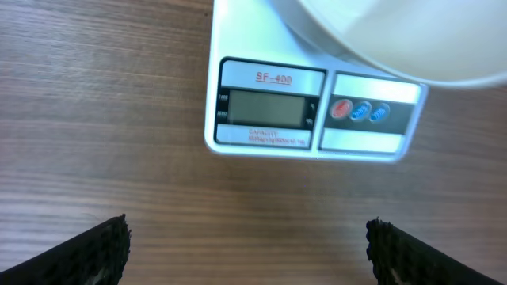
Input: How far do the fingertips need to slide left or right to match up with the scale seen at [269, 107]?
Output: right: 0.4 inches
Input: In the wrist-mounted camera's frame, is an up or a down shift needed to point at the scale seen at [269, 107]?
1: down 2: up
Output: 2
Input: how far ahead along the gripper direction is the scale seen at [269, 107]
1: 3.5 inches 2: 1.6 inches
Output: 1
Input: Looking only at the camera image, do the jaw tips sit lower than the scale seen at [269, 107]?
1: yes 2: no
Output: 1
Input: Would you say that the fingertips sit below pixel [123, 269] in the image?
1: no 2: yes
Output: 1
